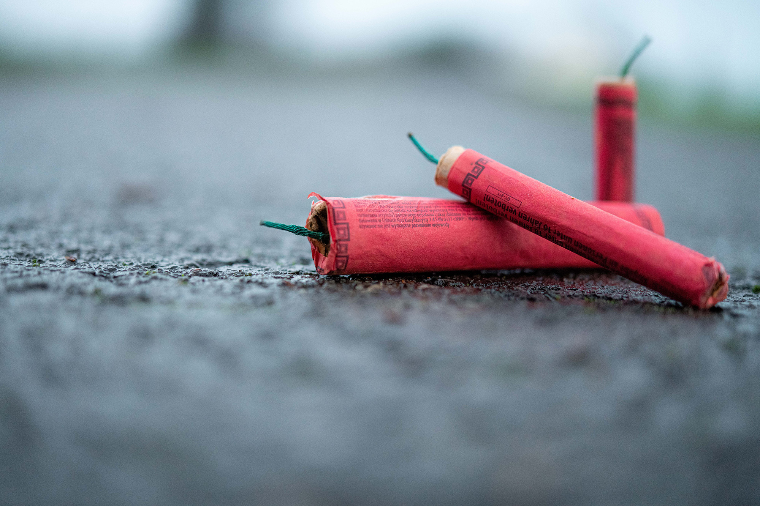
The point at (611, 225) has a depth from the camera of 114 mm.
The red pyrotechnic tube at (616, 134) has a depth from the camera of 158 mm.
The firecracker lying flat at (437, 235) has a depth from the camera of 124 mm.
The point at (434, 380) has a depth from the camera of 87 mm.
